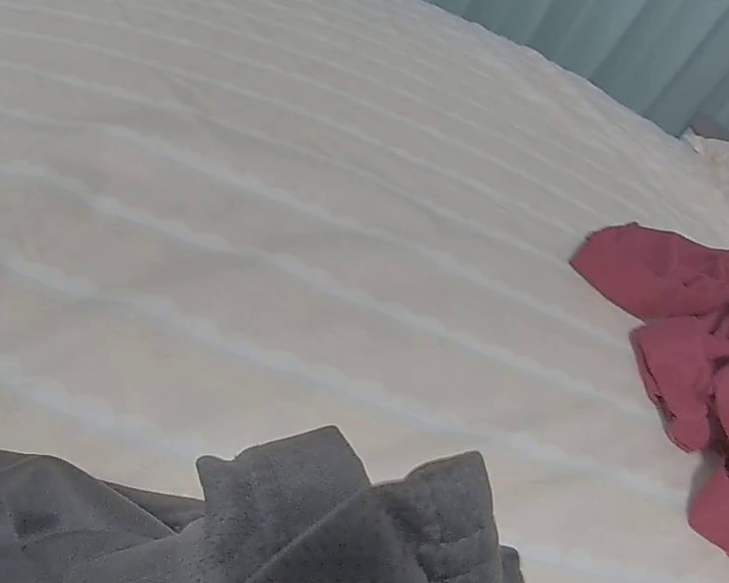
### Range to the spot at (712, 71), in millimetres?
Estimated at 1274 millimetres.

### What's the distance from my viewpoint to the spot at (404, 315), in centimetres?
Looks like 35.9 centimetres.

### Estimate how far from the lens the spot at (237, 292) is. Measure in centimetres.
The camera is 32.2 centimetres from the spot at (237, 292).

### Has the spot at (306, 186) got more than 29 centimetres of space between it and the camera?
Yep

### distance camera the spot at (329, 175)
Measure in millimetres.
The spot at (329, 175) sits about 448 millimetres away.

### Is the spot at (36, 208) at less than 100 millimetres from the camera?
Nope

